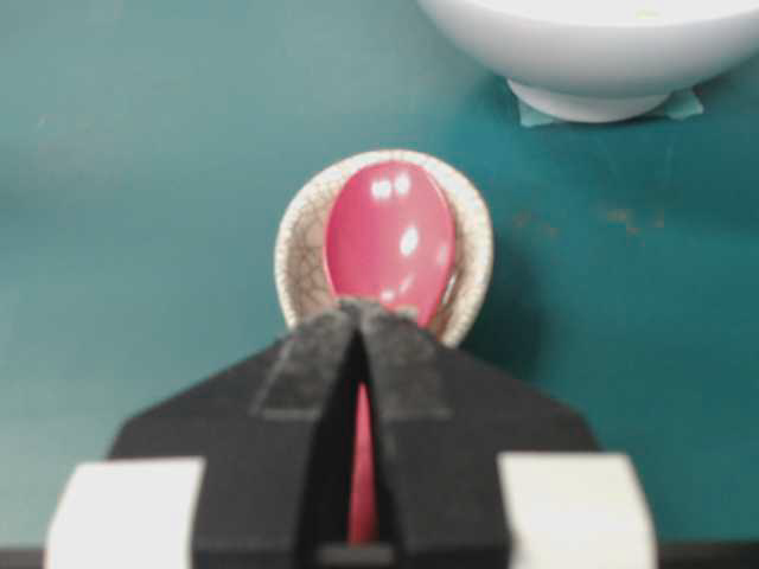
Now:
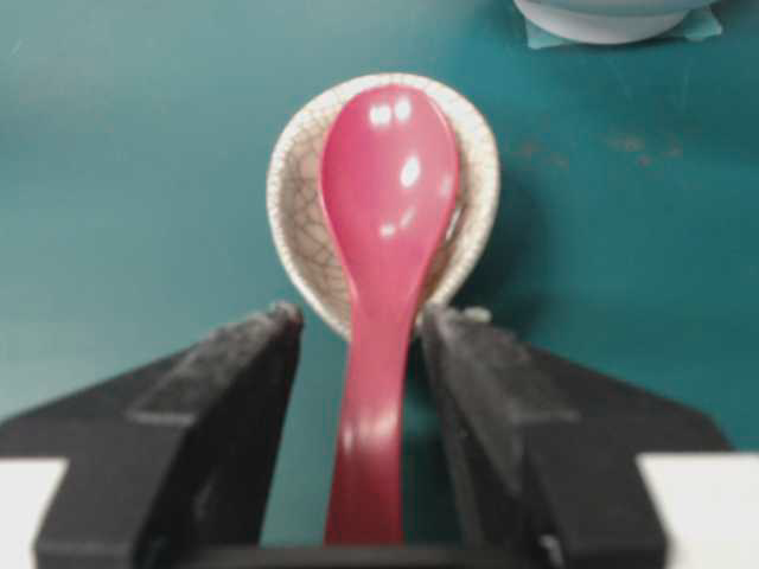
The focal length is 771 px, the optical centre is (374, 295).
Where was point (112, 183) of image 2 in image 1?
[128, 250]
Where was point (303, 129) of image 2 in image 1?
[309, 201]
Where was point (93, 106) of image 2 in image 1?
[111, 178]
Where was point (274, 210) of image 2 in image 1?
[281, 276]
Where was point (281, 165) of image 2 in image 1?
[288, 234]
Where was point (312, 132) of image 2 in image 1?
[317, 204]
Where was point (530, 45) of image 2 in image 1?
[523, 123]
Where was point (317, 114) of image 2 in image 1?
[322, 187]
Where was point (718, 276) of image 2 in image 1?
[701, 340]
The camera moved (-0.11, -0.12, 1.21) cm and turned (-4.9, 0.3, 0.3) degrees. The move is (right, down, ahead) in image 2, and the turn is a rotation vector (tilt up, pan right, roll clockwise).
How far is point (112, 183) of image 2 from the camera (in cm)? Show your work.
Same point in image 1: (128, 250)
Lens distortion: small
Corrected for the turn = (128, 250) rotated by (4.9, -0.3, -0.3) degrees = (121, 185)
Disparity in x = 121 - 112 = 9 px, too small to triangulate
Estimated depth ≈ 25.4 cm
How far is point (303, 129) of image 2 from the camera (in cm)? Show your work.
Same point in image 1: (309, 201)
Lens distortion: small
Corrected for the turn = (309, 201) rotated by (4.9, -0.3, -0.3) degrees = (303, 134)
Disparity in y = 134 - 129 = 5 px, too small to triangulate
Estimated depth ≈ 21.5 cm
